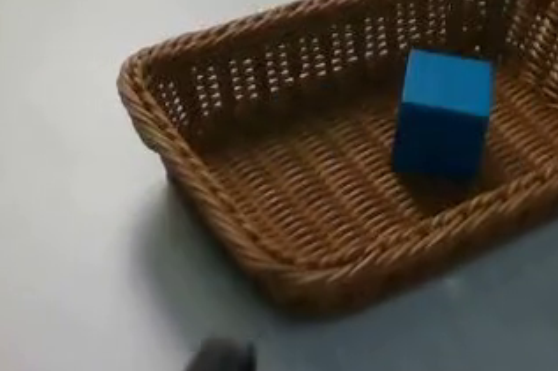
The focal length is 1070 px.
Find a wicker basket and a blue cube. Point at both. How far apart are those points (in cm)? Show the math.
Wicker basket: at (266, 111), depth ≈ 64.4 cm
Blue cube: at (446, 97), depth ≈ 58.7 cm
Difference across the image ≈ 10.0 cm
Depth difference = 64.4 − 58.7 = 5.7 cm
Straight-line distance = √(difference across the image² + depth difference²) = √(10.0² + 5.7²) = 11.5 cm
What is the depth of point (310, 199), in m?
0.594
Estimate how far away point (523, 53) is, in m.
0.701
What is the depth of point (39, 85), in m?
0.665
